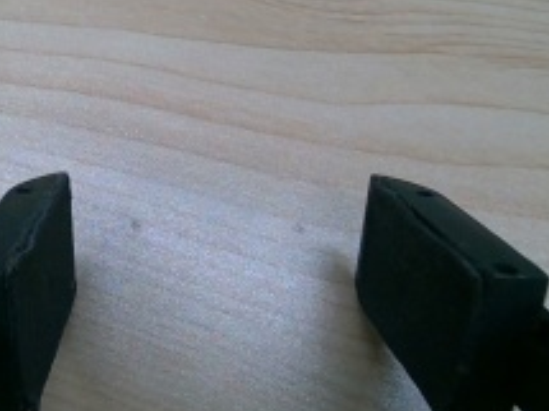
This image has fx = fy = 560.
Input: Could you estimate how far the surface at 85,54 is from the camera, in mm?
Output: 129 mm.
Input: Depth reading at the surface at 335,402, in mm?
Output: 100 mm.
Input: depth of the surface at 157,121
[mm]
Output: 123 mm.
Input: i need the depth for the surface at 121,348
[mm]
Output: 98 mm.
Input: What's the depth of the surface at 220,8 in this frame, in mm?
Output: 143 mm.
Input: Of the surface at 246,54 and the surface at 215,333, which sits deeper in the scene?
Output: The surface at 246,54.
